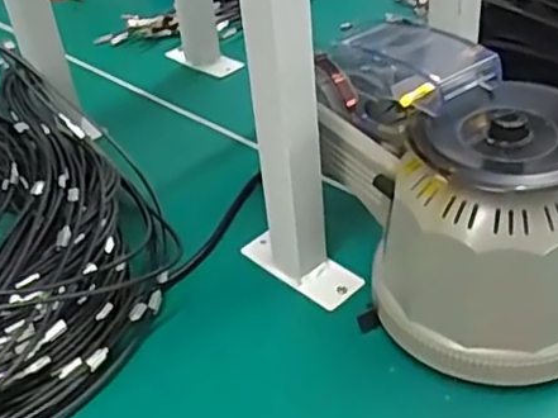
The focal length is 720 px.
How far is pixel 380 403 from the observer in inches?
18.09

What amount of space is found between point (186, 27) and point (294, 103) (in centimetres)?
42.0

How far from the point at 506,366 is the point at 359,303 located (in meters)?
0.12

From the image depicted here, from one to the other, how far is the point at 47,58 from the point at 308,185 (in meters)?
0.33

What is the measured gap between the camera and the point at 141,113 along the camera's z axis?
0.77 metres

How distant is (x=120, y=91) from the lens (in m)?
0.80

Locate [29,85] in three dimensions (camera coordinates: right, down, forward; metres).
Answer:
(-0.237, -0.118, 0.698)

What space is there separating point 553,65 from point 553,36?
0.03m

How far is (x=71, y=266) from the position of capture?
0.48m

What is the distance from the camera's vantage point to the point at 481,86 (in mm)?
463

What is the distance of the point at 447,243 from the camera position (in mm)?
416

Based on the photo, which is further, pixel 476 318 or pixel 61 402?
pixel 61 402

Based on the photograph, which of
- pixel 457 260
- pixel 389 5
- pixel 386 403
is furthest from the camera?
pixel 389 5

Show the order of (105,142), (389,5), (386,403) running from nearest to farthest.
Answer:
(386,403) < (105,142) < (389,5)

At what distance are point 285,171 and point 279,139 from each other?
2.4 cm

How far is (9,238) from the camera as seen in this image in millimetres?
494

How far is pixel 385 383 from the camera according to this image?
0.47 m

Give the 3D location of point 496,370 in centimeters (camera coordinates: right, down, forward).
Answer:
(13.5, 10.0, 44.8)

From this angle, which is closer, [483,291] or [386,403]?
[483,291]

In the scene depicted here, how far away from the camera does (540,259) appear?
0.40 m

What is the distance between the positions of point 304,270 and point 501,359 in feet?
0.52

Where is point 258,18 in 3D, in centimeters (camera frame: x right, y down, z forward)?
(-1.2, -11.1, 42.0)
